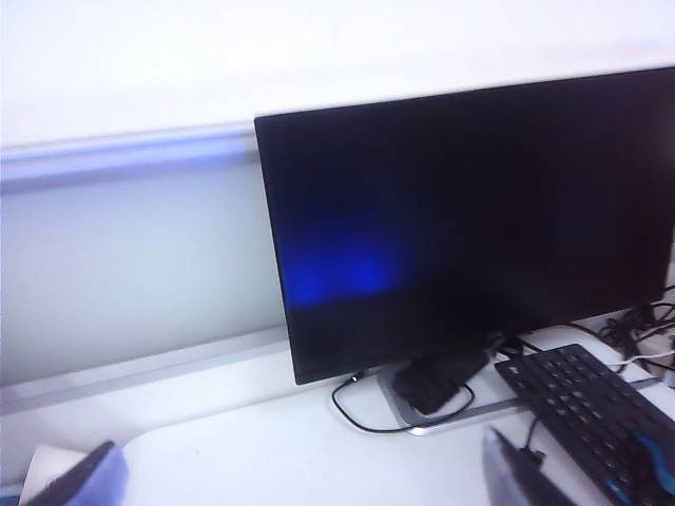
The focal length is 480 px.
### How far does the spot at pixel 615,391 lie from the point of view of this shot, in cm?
approximately 61.2 cm

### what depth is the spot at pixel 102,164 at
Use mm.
approximately 522 mm

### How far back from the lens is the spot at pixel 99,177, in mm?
approximately 538 mm

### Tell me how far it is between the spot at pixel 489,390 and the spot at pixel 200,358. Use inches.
approximately 15.6 in

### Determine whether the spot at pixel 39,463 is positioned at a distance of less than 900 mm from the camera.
yes

